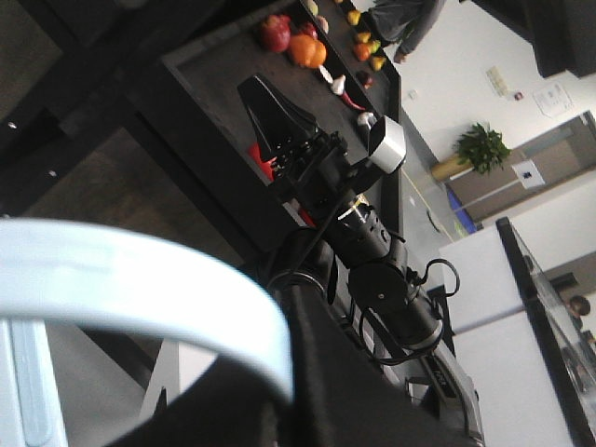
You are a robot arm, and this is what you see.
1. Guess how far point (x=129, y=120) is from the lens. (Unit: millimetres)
roughly 864 mm
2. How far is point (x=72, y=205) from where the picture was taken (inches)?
roughly 40.1 in
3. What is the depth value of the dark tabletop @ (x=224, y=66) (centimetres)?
roughly 110.8 cm
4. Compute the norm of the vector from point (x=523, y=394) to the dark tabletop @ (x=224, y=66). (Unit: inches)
roughly 85.5 in
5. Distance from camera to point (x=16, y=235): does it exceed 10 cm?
no
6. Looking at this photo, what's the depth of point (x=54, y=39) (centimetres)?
roughly 83.4 cm
